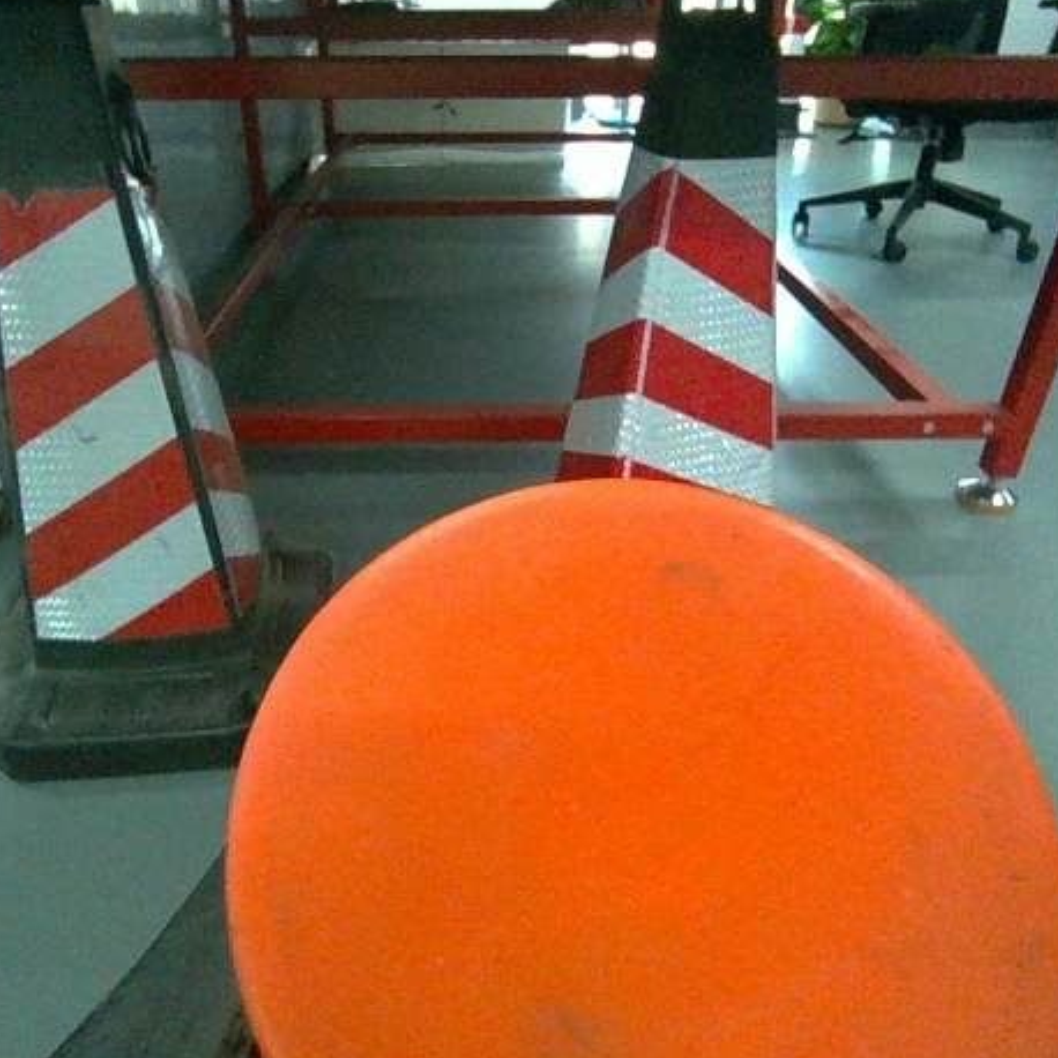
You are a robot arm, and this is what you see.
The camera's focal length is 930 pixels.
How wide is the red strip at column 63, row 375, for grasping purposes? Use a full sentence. The true width of the red strip at column 63, row 375 is 2.2 inches.
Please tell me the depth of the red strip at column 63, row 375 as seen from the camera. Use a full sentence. Relative to the camera, the red strip at column 63, row 375 sits at a depth of 30.7 inches.
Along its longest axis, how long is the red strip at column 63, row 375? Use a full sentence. The actual length of the red strip at column 63, row 375 is close to 5.4 inches.
